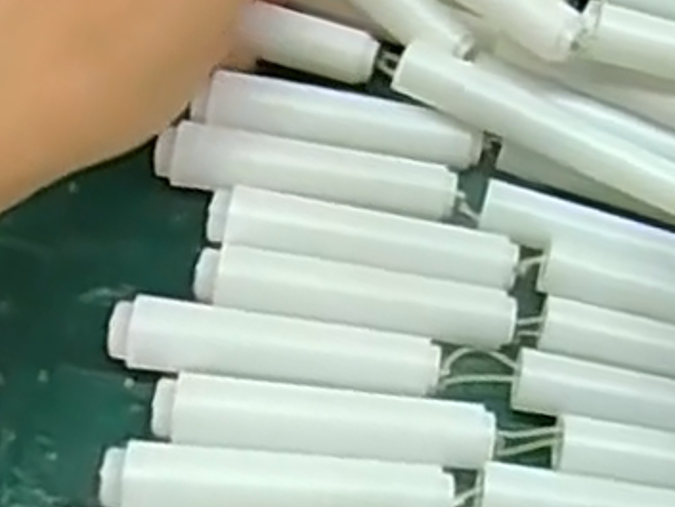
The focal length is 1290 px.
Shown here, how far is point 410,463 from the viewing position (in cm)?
33.9

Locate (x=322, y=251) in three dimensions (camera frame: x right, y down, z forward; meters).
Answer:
(-0.004, -0.001, 0.367)

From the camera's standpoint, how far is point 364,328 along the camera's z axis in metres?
0.36

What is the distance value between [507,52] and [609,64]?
0.03 m

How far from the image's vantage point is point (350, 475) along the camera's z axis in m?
0.34

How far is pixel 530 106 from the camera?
38.3 centimetres

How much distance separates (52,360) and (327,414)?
0.265ft

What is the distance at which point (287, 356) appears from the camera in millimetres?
353

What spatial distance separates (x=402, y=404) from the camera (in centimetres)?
34.3

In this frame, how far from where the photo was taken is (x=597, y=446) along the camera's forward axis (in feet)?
1.15

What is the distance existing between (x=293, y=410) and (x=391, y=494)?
0.109 ft

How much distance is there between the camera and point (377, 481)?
337 mm

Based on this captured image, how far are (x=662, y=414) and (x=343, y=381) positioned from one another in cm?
8.8

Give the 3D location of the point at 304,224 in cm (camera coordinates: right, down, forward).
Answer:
(-0.9, -0.8, 36.9)

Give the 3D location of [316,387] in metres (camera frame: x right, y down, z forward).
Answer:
(-0.005, 0.035, 0.346)

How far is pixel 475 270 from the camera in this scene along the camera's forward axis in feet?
1.20

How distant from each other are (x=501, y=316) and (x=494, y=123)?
0.200 feet
